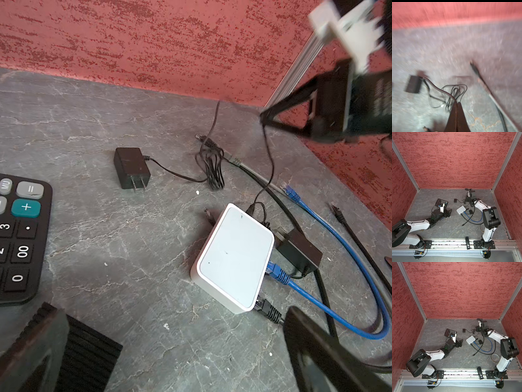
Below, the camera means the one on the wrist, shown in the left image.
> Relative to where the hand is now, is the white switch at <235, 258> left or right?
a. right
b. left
a. right
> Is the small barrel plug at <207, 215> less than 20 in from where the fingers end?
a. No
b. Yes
b. Yes
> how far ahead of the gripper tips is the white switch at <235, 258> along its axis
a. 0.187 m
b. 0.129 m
b. 0.129 m
